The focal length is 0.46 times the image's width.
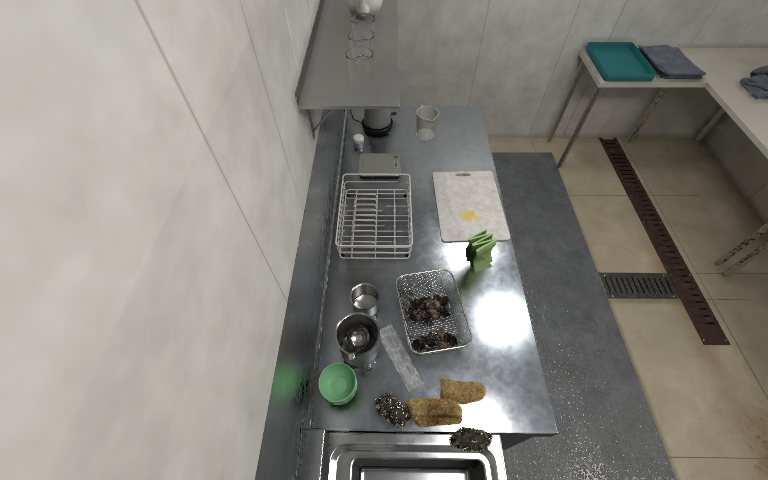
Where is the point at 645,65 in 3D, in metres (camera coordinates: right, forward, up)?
(1.751, 2.449, 1.169)

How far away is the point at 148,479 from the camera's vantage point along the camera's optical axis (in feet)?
1.37

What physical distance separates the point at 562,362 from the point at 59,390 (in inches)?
90.83

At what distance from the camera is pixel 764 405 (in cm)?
197.4

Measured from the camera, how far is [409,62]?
2.74m

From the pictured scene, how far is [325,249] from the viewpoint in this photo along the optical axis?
5.110ft

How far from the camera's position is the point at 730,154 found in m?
2.97

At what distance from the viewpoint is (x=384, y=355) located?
1.35 metres

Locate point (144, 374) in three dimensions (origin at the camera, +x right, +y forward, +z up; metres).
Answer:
(-0.269, 0.411, -0.151)

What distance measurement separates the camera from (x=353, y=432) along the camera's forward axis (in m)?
1.22

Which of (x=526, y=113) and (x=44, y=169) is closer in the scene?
(x=44, y=169)

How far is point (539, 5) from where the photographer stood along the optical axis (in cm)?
242.0

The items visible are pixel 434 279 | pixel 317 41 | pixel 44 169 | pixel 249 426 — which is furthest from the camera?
pixel 434 279

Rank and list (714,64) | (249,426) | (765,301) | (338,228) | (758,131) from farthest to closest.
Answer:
(714,64), (765,301), (758,131), (338,228), (249,426)

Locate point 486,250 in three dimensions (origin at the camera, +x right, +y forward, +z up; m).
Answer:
(0.395, 1.408, -0.040)

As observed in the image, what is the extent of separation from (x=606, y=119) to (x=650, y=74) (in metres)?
0.81

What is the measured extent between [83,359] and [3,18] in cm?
27.4

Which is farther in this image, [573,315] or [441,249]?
[573,315]

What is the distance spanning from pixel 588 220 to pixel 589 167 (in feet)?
1.97

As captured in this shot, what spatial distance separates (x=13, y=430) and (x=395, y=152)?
1.87 meters

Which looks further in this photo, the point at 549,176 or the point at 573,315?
the point at 549,176

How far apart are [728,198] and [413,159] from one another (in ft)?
8.76

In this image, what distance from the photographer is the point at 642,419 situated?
1938 millimetres
